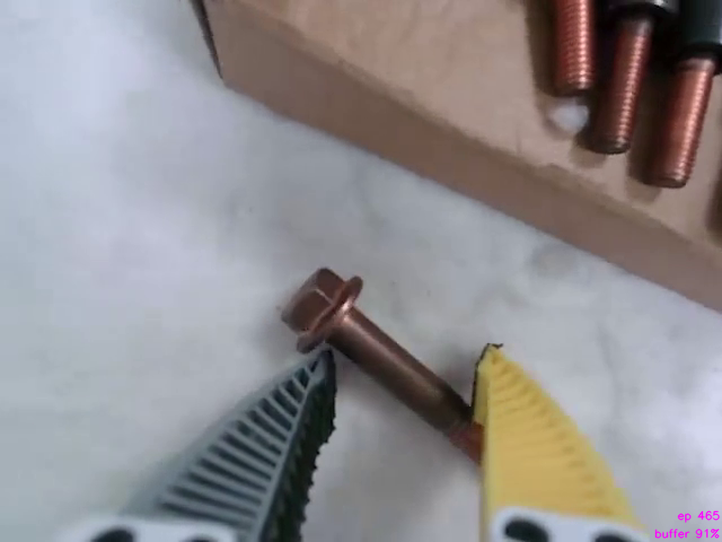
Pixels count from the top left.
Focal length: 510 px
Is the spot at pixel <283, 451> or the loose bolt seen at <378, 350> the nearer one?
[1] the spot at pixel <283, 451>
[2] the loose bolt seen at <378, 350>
1
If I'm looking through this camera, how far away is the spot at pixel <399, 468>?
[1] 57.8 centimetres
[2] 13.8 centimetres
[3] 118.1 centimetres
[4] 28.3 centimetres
2
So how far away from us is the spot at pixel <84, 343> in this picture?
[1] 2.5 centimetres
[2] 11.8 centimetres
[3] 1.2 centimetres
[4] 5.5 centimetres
2
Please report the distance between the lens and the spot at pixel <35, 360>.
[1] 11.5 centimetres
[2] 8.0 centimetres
1
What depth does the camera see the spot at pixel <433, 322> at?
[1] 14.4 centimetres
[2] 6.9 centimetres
1
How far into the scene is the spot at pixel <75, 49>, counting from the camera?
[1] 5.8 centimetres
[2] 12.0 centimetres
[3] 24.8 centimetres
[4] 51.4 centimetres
2
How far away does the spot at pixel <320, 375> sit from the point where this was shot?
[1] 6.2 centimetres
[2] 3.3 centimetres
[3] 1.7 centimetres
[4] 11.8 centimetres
4
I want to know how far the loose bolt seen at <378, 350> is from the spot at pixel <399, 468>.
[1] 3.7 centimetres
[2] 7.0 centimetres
1
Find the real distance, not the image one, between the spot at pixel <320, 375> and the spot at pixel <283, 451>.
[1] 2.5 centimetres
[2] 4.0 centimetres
1
